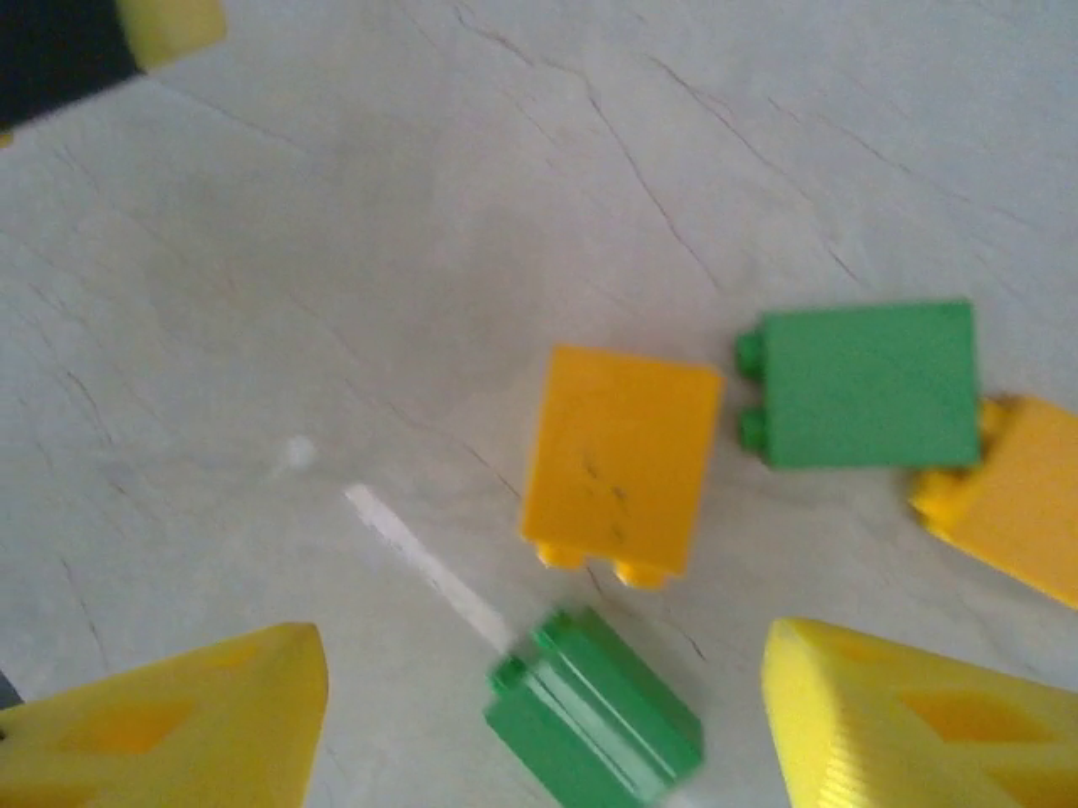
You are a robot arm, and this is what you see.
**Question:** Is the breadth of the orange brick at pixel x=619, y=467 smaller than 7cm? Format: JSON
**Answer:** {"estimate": true}

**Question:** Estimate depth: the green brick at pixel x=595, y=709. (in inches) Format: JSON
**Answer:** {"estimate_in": 5.5}

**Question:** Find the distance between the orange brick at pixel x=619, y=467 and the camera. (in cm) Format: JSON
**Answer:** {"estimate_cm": 12.2}

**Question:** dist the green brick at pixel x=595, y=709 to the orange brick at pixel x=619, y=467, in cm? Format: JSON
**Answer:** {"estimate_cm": 5.7}

